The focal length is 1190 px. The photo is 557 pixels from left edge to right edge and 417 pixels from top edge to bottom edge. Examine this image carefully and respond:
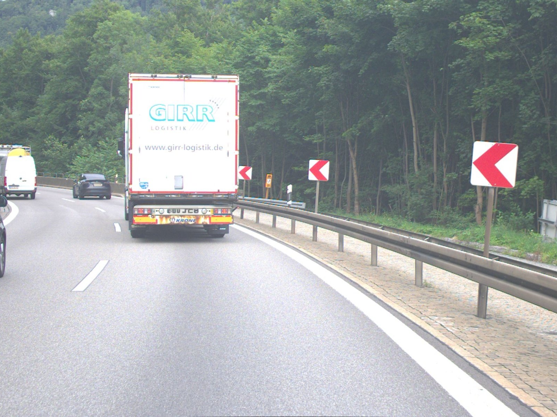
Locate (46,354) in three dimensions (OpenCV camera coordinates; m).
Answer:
(-2.03, 1.27, 10.45)

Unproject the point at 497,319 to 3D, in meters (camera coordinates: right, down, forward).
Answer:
(2.51, 1.27, 13.68)

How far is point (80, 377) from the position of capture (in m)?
9.31

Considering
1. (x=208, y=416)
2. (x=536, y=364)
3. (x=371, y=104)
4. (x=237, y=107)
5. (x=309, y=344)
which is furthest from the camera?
(x=371, y=104)

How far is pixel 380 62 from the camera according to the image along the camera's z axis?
55.4 meters

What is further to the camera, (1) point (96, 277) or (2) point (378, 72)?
(2) point (378, 72)

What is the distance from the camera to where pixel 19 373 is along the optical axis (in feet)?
31.3

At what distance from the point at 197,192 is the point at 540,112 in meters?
19.1

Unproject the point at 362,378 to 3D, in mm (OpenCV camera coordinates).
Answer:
(658, 1328, 9328)

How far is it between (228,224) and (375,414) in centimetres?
1943

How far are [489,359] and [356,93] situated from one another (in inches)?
2121

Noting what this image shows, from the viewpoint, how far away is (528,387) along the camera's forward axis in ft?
29.8

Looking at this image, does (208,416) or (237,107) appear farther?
(237,107)

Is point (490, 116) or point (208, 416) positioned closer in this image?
point (208, 416)

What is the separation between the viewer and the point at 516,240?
37013mm

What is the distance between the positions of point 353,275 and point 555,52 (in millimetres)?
23268

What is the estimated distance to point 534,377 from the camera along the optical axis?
375 inches

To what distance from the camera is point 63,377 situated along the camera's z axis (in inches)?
371

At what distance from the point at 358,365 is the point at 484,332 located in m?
2.92

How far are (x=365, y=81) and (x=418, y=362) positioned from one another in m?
57.0

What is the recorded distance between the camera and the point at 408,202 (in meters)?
62.6

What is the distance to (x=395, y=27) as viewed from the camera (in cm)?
5510

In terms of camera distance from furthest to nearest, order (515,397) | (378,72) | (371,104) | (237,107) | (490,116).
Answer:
(371,104)
(378,72)
(490,116)
(237,107)
(515,397)
